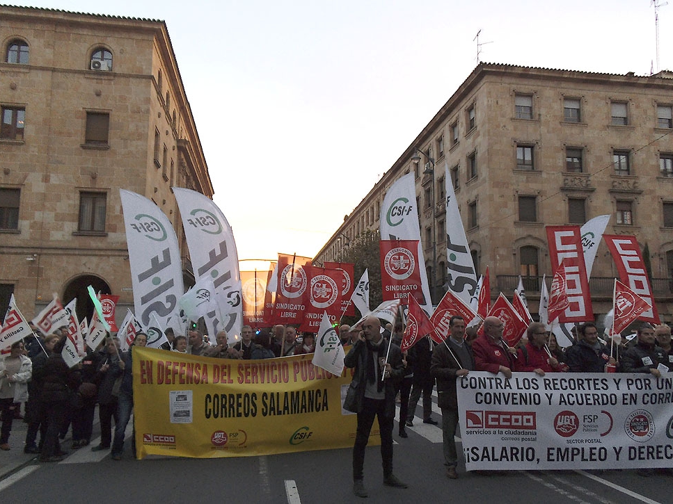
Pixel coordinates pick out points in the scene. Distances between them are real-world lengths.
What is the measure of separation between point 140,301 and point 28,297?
1803 centimetres

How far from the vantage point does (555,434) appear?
6792 mm

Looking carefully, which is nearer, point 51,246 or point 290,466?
point 290,466

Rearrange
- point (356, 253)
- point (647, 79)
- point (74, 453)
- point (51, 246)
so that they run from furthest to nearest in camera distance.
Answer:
1. point (356, 253)
2. point (647, 79)
3. point (51, 246)
4. point (74, 453)

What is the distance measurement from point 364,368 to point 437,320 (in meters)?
2.05

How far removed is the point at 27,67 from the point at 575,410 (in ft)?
90.6

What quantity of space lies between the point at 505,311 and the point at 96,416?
27.5ft

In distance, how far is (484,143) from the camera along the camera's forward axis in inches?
1366

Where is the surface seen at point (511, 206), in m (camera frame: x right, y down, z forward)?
(10.16, -2.62, 33.92)

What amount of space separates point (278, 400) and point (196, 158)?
4208 cm

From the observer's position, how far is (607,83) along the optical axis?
35.5 meters

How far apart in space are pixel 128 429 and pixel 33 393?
229cm

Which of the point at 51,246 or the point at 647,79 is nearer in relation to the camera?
the point at 51,246

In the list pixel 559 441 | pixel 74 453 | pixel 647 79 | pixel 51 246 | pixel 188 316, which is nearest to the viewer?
pixel 559 441

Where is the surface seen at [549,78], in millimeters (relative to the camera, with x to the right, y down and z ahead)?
(12794, -10407, 35117)

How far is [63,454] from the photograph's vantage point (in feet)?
26.2

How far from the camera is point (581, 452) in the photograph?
22.2 ft

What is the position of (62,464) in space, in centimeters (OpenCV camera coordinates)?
(-345, 267, 749)

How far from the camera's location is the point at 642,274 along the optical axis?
33.9ft

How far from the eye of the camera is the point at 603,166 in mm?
34925

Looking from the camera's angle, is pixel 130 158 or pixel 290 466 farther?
pixel 130 158

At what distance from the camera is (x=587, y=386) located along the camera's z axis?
6978mm

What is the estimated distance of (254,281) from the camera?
14624mm
